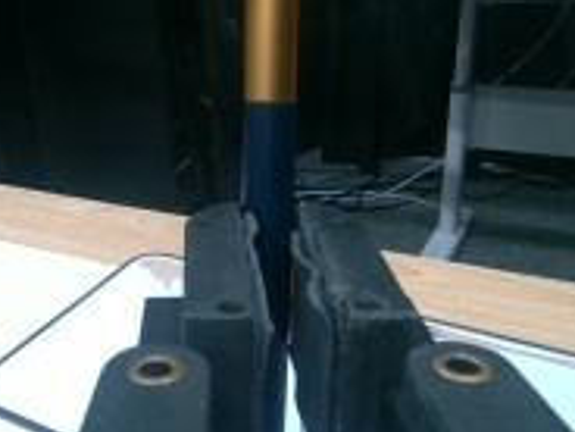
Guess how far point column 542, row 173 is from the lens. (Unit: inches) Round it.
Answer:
About 81 inches.
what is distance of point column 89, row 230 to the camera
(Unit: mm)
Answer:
438 millimetres.
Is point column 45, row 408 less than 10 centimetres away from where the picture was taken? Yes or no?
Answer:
no
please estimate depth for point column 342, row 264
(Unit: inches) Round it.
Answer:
About 4 inches from the camera.
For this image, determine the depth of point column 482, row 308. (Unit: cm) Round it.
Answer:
Roughly 36 centimetres from the viewpoint.
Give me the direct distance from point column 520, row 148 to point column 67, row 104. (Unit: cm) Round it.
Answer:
Around 103 centimetres, point to point.
